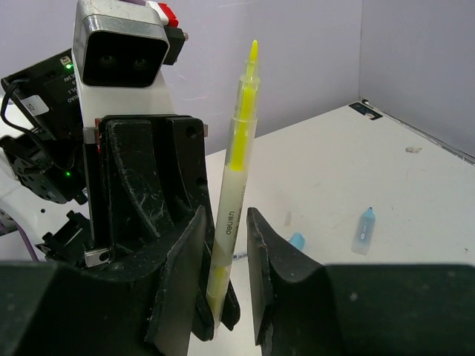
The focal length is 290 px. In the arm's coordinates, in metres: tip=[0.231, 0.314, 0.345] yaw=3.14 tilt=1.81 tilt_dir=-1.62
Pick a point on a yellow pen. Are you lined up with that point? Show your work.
Yellow pen: pixel (245, 119)
Where the gripper would land, going straight down: below the picture
Error right in the picture: about 0.020 m
Error up in the picture: about -0.009 m (measured parallel to the ground, though from here the point appears above the landing spot)
Picture right, in the arm's axes = (cos(yaw), sin(yaw)) = (cos(3.14), sin(3.14)) = (-1.000, 0.002)
Picture up, in the arm's axes = (-sin(yaw), cos(yaw)) = (-0.002, -1.000)
Move = error right * picture right + error up * picture up = 0.020 * (-1.000, 0.002) + (-0.009) * (-0.002, -1.000) = (-0.020, 0.009) m
Goal = tip + move = (0.231, 0.314) + (-0.020, 0.009) = (0.211, 0.323) m
Distance to move = sqrt((-0.020)^2 + 0.009^2) = 0.022 m
Lined up (within 0.02 m)? 0.022 >= 0.02, so no
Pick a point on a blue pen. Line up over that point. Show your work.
Blue pen: pixel (361, 240)
Where the gripper would land, going straight down: below the picture
Error right in the picture: about 0.159 m
Error up in the picture: about 0.219 m
Picture right, in the arm's axes = (cos(yaw), sin(yaw)) = (cos(3.14), sin(3.14)) = (-1.000, 0.002)
Picture up, in the arm's axes = (-sin(yaw), cos(yaw)) = (-0.002, -1.000)
Move = error right * picture right + error up * picture up = 0.159 * (-1.000, 0.002) + 0.219 * (-0.002, -1.000) = (-0.159, -0.219) m
Goal = tip + move = (0.231, 0.314) + (-0.159, -0.219) = (0.072, 0.095) m
Distance to move = sqrt((-0.159)^2 + (-0.219)^2) = 0.271 m
Lined up before the move (within 0.02 m)? 0.271 >= 0.02, so no
